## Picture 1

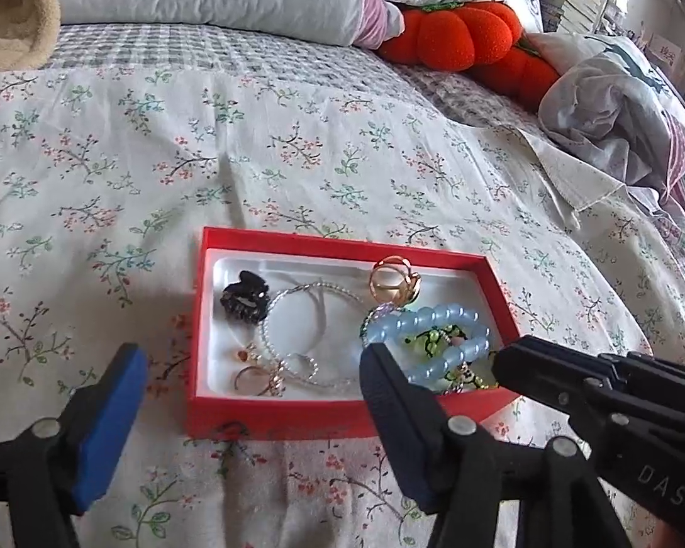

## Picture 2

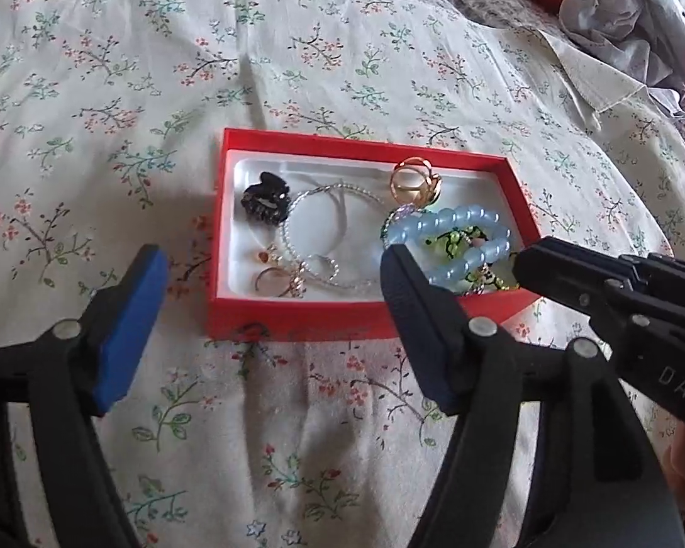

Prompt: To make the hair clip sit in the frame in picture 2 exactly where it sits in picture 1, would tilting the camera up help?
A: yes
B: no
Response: A

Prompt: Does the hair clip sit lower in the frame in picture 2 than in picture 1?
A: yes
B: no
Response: B

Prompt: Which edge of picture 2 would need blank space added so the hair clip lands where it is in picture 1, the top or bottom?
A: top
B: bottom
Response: A

